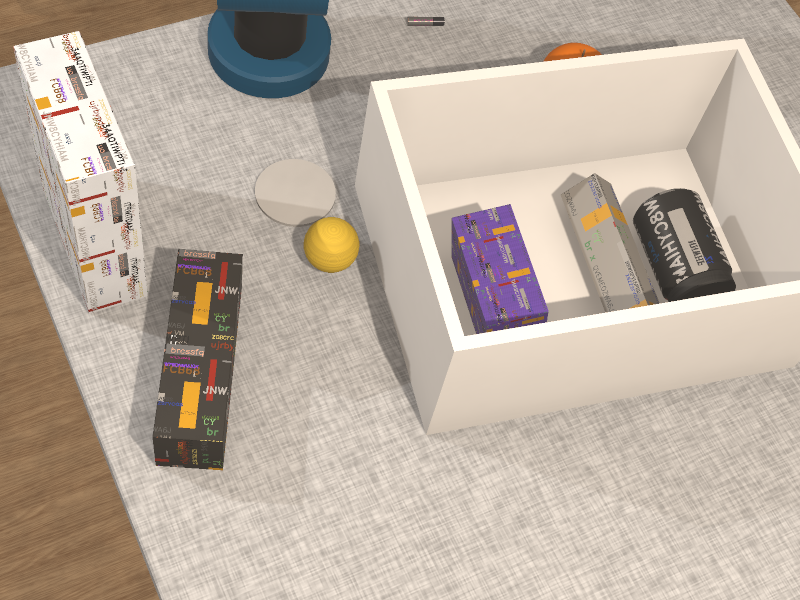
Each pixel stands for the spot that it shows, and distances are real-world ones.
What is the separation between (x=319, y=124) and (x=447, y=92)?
8.21 inches

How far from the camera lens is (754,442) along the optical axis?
124.0 cm

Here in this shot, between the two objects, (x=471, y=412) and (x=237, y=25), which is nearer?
(x=471, y=412)

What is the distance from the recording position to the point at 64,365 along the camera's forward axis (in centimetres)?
221.3

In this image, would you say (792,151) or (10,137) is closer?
(792,151)

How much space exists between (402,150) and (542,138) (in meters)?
0.231

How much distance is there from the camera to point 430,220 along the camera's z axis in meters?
1.326

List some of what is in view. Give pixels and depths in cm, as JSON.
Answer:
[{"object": "ball", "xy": [331, 244], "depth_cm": 123.6}, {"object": "box", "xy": [608, 245], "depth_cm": 128.2}]

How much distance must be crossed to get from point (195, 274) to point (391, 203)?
0.199 metres

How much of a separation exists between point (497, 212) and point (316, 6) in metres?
0.289

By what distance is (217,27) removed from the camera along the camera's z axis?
54.56 inches

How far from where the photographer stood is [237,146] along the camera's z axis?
134.9 cm

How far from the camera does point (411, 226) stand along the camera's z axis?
1130 millimetres

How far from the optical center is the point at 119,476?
1.140 metres

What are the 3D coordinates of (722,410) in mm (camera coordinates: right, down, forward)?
(325, 112, 1254)

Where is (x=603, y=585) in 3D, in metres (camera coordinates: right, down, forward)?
(0.187, 0.263, 1.144)

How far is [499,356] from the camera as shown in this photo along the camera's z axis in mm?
1086

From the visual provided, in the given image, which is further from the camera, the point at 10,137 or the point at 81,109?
the point at 10,137
